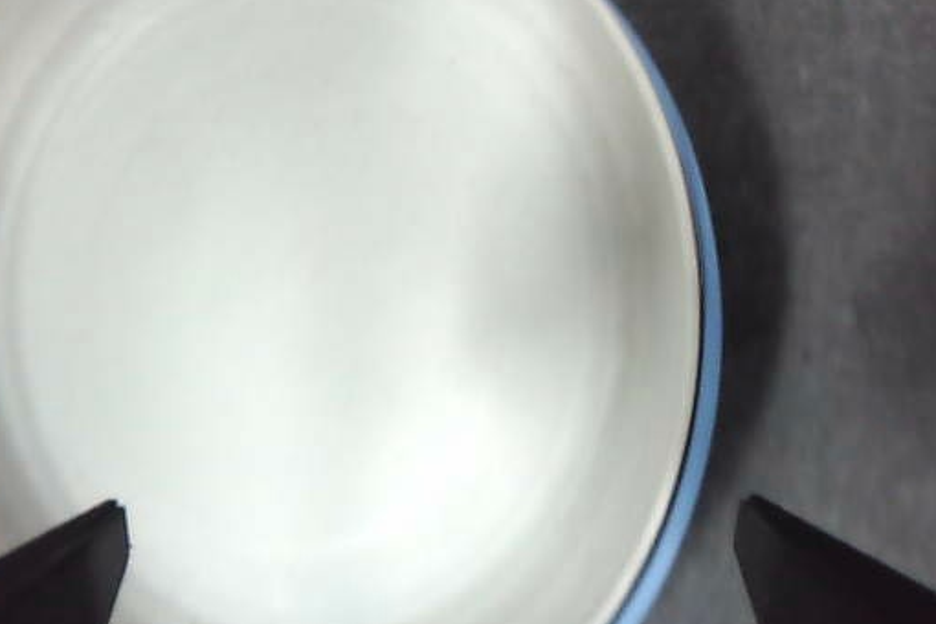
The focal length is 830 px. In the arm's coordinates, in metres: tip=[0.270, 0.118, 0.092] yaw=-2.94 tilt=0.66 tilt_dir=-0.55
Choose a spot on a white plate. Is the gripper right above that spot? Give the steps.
White plate: pixel (289, 232)
Spot straight below the gripper: (567, 483)
Gap right in the picture ≈ -0.074 m
Gap up in the picture ≈ 0.058 m
Picture right, in the arm's axes = (cos(yaw), sin(yaw)) = (cos(-2.94), sin(-2.94)) = (-0.980, -0.200)
Picture up, in the arm's axes = (-sin(yaw), cos(yaw)) = (0.200, -0.980)
Move = gap right × picture right + gap up × picture up = -0.074 × (-0.980, -0.200) + 0.058 × (0.200, -0.980) = (0.084, -0.042) m
Target = tip + move = (0.270, 0.118) + (0.084, -0.042) = (0.354, 0.076) m
Distance to move = √(0.084² + (-0.042)²) = 0.094 m
Lined up (within 0.02 m)? 0.094 ≥ 0.02, so no
